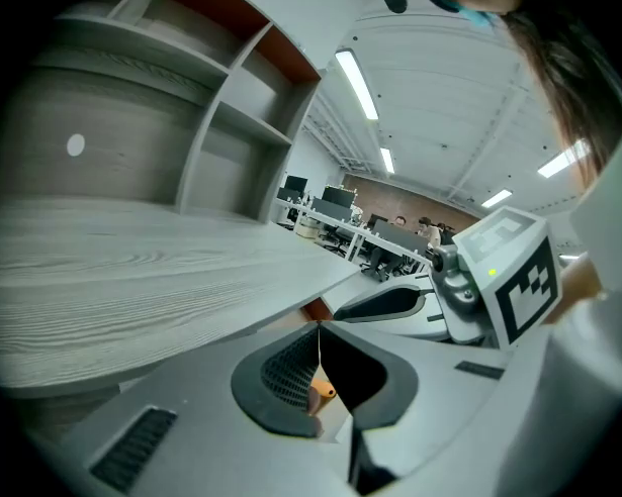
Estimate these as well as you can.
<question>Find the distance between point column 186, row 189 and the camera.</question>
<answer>~26.8 cm</answer>
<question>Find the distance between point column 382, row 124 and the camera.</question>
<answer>~229.0 cm</answer>
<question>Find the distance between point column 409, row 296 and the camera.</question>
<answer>~13.6 cm</answer>
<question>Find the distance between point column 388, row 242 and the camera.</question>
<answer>~202.8 cm</answer>
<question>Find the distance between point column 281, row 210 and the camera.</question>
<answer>~381.0 cm</answer>
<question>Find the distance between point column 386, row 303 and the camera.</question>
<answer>~15.3 cm</answer>
